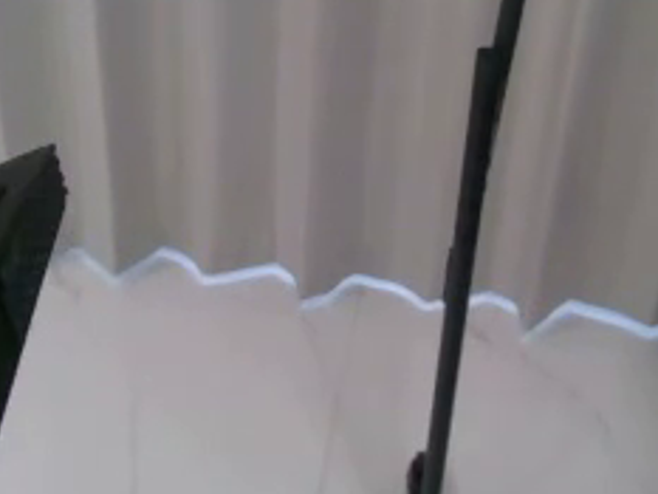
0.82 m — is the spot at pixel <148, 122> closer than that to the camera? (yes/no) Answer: no
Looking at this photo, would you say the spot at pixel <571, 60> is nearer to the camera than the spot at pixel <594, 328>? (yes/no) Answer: yes
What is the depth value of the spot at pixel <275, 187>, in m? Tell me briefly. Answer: 1.67 m, roughly.
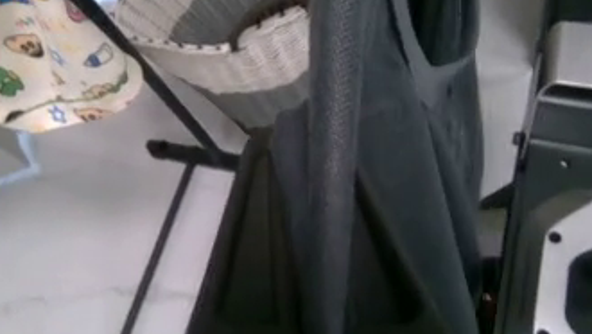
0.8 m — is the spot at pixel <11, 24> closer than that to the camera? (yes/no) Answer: yes
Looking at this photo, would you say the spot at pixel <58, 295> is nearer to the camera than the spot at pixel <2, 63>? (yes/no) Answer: no
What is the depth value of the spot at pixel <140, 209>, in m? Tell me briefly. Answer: 1.32 m, roughly.
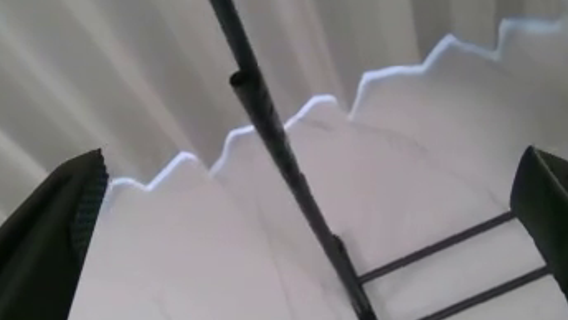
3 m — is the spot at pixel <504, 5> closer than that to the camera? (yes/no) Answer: yes
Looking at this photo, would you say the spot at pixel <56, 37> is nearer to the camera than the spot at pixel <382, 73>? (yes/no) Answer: yes
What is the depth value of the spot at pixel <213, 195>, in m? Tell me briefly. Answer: 1.44 m, roughly.
